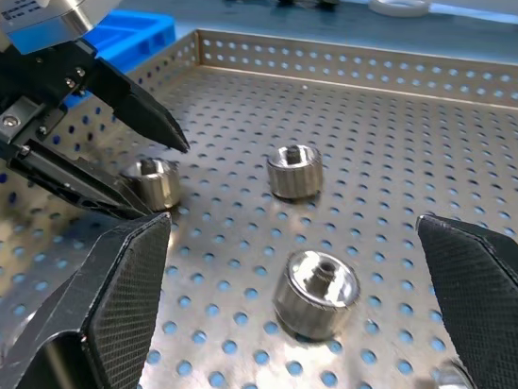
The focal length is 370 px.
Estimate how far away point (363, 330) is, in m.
0.17
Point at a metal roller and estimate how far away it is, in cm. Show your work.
Position in the image: (295, 165)
Opposite edges: (268, 171), (322, 171)
Apparent size = 322 − 268 = 54 px
Real size ≈ 3.4 cm
Depth = focal length × real size ÷ apparent size = 370 × 3.4 ÷ 54 = 23.3 cm
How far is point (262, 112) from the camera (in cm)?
33.0
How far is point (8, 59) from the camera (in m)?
0.18
